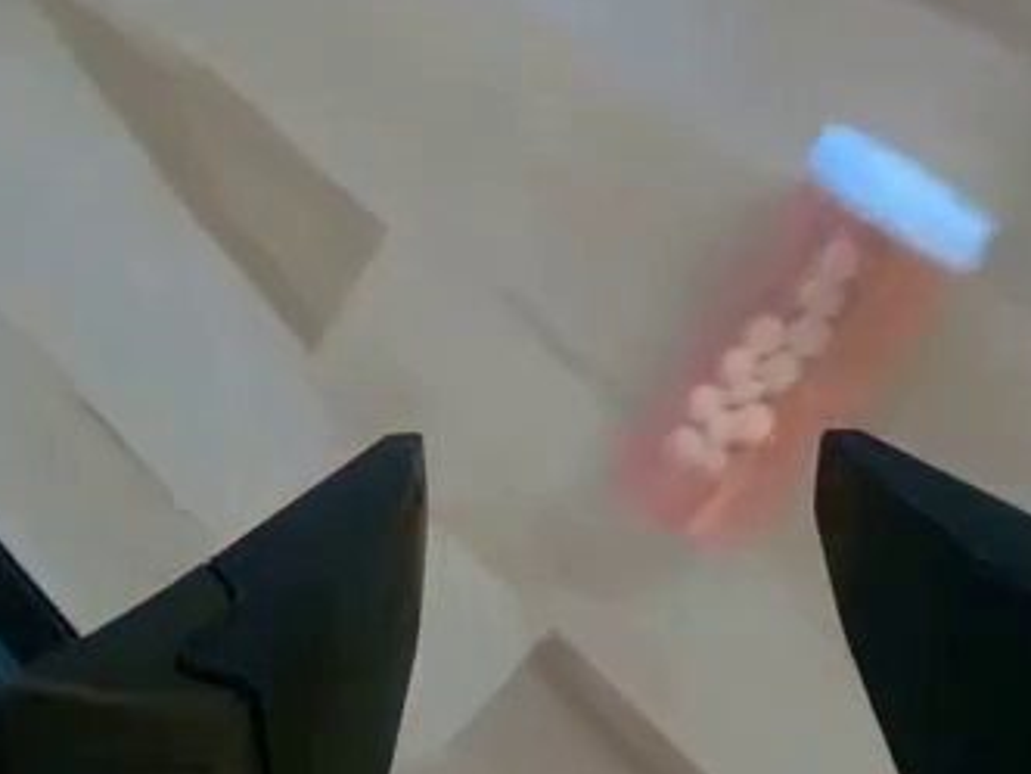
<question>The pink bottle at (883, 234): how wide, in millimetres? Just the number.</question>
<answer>27</answer>
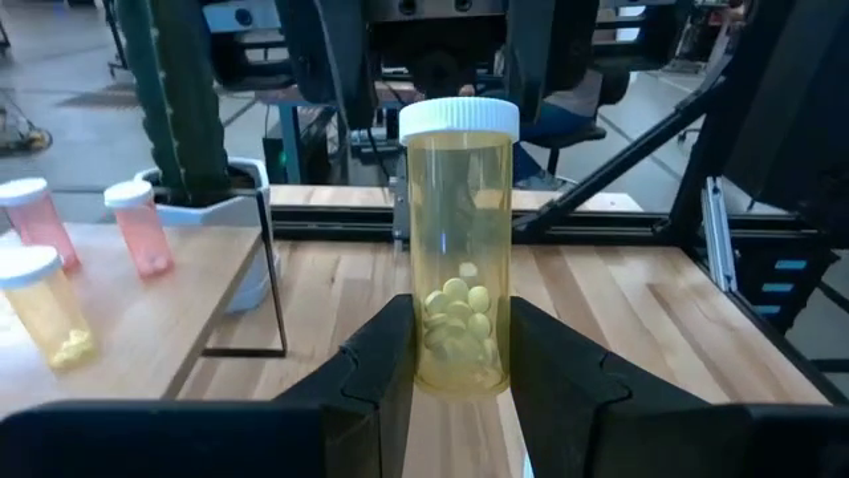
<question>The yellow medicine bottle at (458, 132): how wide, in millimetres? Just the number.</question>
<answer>23</answer>
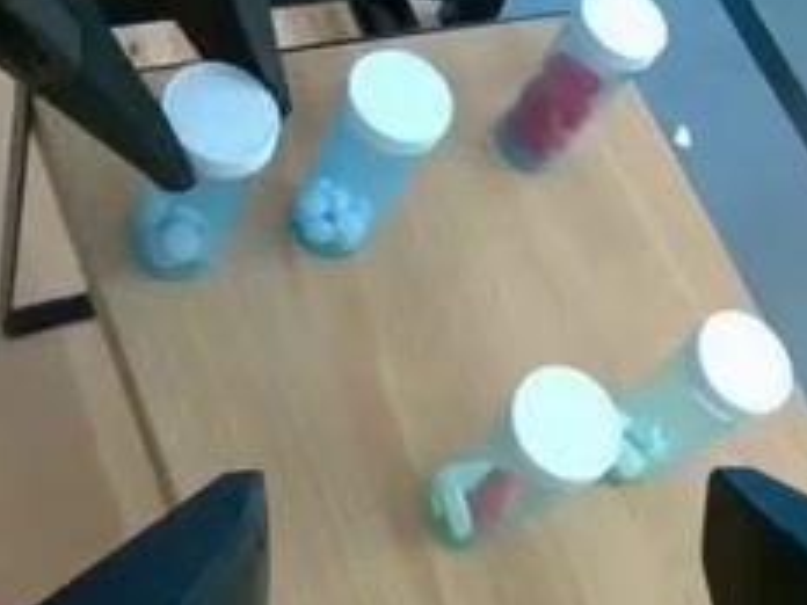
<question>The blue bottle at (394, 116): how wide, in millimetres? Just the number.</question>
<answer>23</answer>
